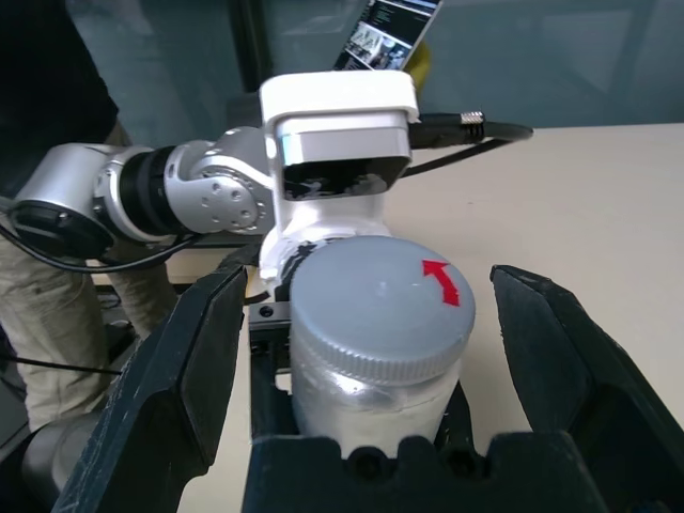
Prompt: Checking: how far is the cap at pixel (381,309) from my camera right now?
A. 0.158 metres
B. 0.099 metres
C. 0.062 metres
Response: B.

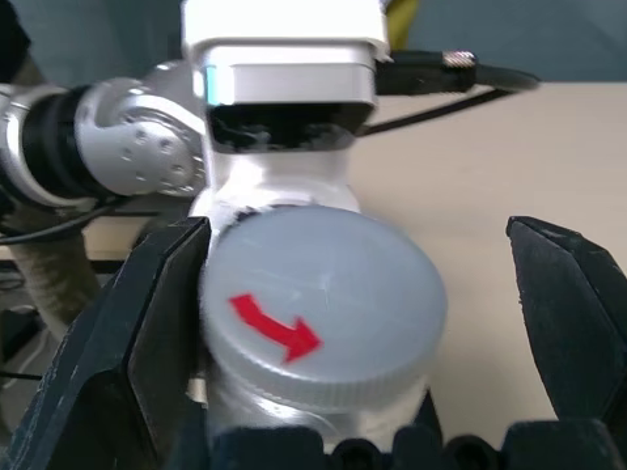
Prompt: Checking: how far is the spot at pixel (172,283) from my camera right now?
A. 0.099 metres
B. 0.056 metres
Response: A.

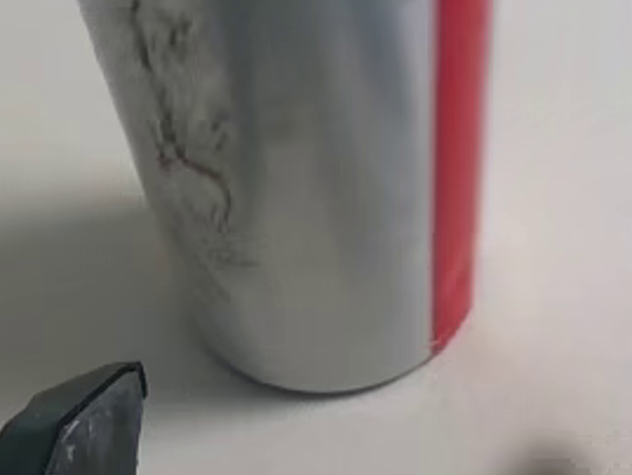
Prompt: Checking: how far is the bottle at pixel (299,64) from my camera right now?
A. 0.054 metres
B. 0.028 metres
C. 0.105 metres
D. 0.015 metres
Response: C.

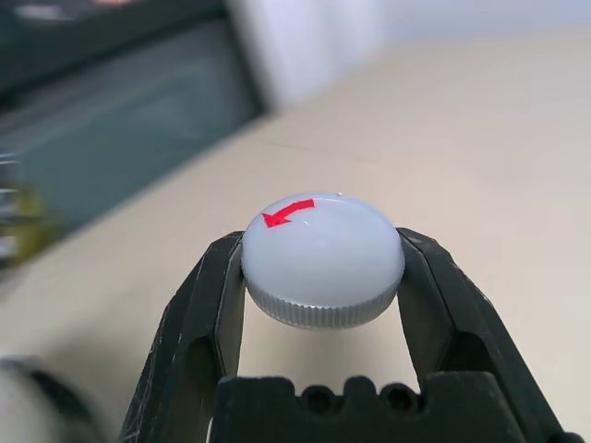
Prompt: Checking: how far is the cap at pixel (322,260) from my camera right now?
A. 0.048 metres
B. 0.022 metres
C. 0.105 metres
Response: C.

